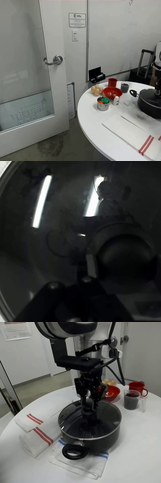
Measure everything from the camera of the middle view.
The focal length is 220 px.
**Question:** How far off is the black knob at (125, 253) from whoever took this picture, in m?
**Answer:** Estimated at 0.161 meters.

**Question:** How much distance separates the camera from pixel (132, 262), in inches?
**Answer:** About 6.4 inches from the camera.

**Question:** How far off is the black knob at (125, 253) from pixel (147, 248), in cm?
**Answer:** Best guess: 1.7 centimeters.

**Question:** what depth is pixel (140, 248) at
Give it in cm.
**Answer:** Approximately 16.2 centimeters.

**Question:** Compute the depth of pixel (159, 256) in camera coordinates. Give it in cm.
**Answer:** Close to 15.8 centimeters.

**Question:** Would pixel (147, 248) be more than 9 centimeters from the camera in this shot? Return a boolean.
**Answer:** True

